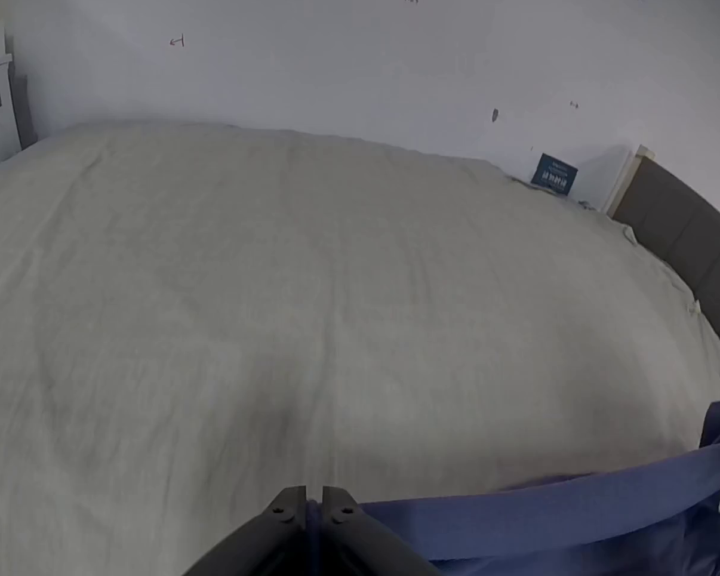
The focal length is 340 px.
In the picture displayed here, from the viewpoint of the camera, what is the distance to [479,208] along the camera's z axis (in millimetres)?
670

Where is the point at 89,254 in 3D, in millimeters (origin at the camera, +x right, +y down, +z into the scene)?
(-323, -55, 324)

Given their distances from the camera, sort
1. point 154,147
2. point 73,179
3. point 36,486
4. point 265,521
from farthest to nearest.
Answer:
point 154,147 → point 73,179 → point 36,486 → point 265,521

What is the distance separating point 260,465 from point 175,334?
145 millimetres

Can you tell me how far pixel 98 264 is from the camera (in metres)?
0.314

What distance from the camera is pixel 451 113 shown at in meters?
0.964

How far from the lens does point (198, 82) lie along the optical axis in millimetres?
837

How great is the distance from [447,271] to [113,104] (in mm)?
1138

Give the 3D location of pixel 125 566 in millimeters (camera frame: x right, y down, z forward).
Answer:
(-143, 170, 123)

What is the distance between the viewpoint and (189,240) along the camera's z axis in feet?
1.238

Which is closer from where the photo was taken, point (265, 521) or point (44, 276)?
point (265, 521)

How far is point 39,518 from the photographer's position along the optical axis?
11.9 centimetres

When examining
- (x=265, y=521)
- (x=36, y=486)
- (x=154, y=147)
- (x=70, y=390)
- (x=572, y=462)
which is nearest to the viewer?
(x=265, y=521)

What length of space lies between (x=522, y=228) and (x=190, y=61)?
99.4 centimetres

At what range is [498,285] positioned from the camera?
456 millimetres

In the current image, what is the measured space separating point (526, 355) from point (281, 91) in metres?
0.938

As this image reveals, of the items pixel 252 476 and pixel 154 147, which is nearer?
pixel 252 476

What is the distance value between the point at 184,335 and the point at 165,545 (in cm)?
18.0

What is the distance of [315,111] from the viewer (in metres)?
0.936

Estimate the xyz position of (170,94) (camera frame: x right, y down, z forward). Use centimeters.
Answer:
(-55.2, -63.0, 84.2)

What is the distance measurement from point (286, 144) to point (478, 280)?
0.555 meters

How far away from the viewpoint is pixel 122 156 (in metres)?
0.579

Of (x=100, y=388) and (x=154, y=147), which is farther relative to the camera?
(x=154, y=147)
